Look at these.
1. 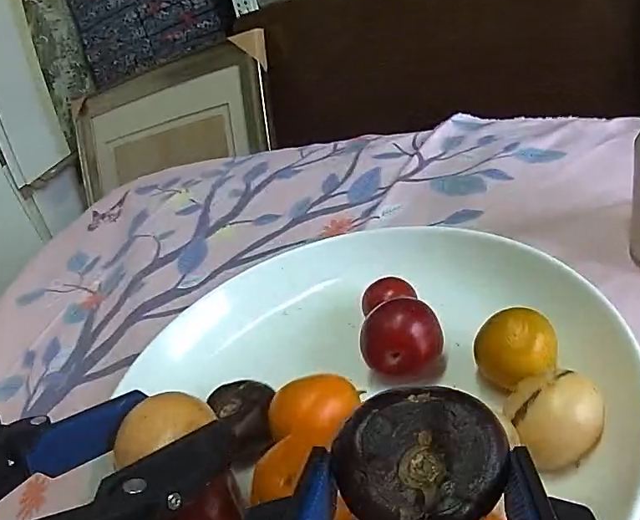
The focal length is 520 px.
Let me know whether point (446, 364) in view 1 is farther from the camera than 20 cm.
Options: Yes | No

Yes

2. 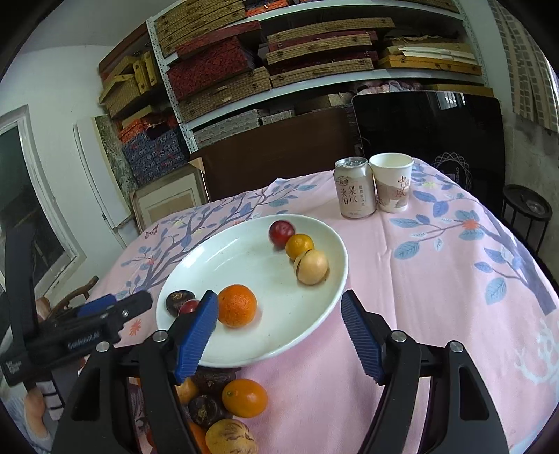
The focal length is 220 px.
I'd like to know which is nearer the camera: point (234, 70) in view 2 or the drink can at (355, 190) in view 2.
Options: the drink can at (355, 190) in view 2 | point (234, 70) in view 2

the drink can at (355, 190) in view 2

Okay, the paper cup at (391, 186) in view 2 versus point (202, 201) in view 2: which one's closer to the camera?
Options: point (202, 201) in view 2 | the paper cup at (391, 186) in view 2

the paper cup at (391, 186) in view 2

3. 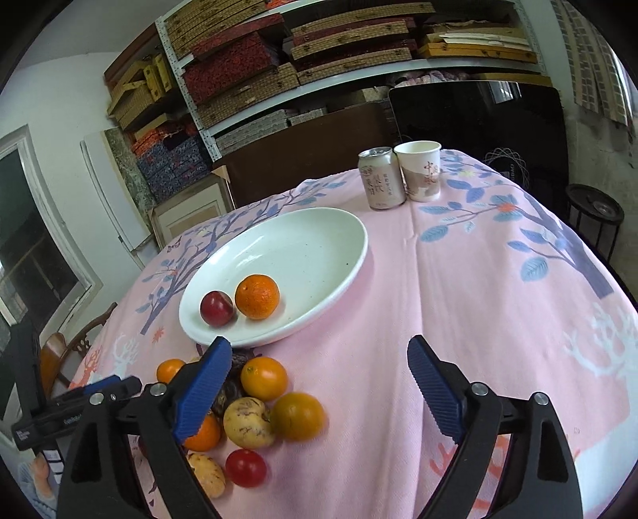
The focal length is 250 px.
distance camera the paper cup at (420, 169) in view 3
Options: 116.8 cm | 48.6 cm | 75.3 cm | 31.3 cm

31.3 cm

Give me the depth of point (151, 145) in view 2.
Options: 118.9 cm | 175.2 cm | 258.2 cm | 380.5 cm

118.9 cm

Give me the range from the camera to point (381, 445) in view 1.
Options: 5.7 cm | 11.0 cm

11.0 cm

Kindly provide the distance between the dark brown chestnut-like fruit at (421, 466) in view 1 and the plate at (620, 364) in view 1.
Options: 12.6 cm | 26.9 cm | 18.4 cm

12.6 cm

